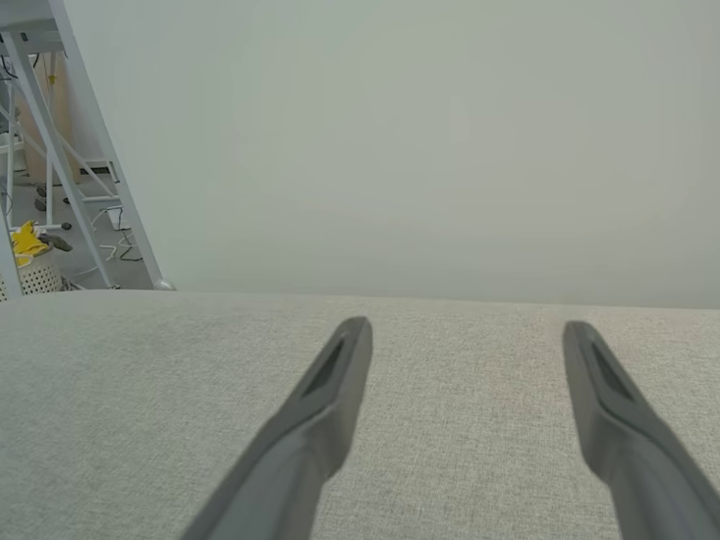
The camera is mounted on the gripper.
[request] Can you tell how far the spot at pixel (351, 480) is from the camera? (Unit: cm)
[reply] 27 cm
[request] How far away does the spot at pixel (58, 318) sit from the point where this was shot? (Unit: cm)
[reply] 55 cm
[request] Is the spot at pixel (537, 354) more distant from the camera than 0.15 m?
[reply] yes
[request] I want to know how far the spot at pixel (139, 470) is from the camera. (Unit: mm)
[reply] 309 mm
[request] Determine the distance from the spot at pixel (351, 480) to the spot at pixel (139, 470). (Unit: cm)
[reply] 13 cm
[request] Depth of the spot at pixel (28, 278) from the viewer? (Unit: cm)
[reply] 151 cm
